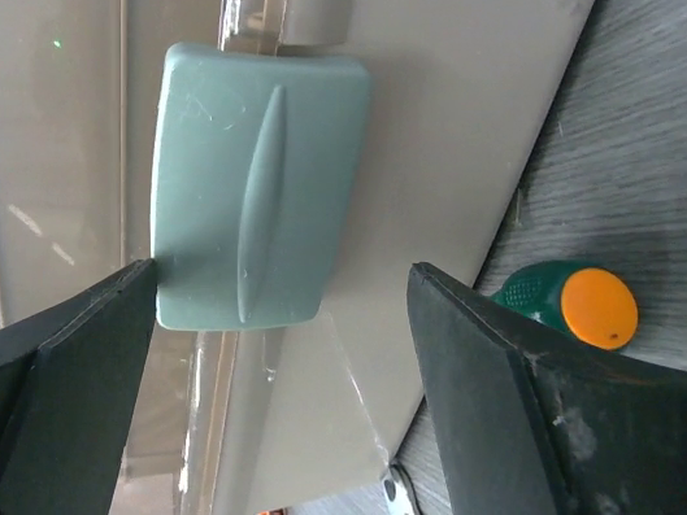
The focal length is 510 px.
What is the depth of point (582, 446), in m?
0.062
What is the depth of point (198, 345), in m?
0.193
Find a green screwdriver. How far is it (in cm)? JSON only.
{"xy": [568, 305], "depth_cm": 13.9}
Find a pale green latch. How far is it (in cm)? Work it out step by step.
Position in the image: (257, 184)
Edges: (153, 184), (348, 200)
Size in pixels = √((348 - 153)² + (200 - 184)²) = 196 px
True size ≈ 5.7 cm
Distance = focal length × true size / size in pixels = 510 × 5.7 / 196 = 14.8 cm
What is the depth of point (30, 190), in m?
0.164
